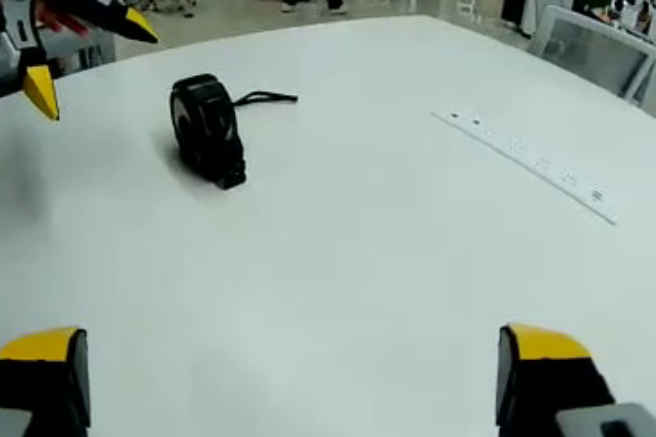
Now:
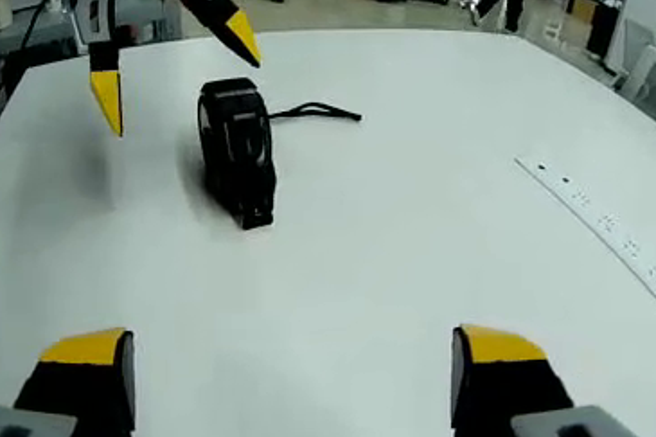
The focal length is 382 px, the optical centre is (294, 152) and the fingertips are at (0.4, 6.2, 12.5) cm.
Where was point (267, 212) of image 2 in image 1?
[241, 172]
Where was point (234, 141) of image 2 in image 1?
[209, 120]
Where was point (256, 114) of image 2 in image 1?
[221, 97]
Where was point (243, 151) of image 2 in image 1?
[218, 127]
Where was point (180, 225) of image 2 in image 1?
[168, 199]
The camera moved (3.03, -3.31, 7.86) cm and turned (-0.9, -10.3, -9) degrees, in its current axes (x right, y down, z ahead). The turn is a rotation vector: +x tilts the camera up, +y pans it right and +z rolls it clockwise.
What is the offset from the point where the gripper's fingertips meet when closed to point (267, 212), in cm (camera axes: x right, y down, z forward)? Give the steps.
Match in image 1: (241, 172)
Lens distortion: small
Corrected for the turn = (241, 172) rotated by (0.9, 10.3, 9) degrees = (308, 163)
Disparity in y = 163 - 212 = -49 px
Pixels from centre = 163 - 152 = 11 px
Depth = (focal length * move down - pixels from centre * move ahead) / disparity = (382 * (-3.31) - 11 * 7.86) / (-49) = (-1264.42 - 86.46) / (-49) = -1350.88 / (-49) = 27.6 cm
Right of the camera = (x - centre x) * depth / focal length = (267 - 294) * 27.6 / 382 = -2.0 cm
Down from the camera = (y - centre y) * depth / focal length = (212 - 152) * 27.6 / 382 = 4.3 cm
From the fingertips = (right, down, depth) - fingertips = (-2.0, 4.3, 27.6) - (0.4, 6.2, 12.5) = (-2.4, -1.9, 15.1) cm
Between the fingers? no
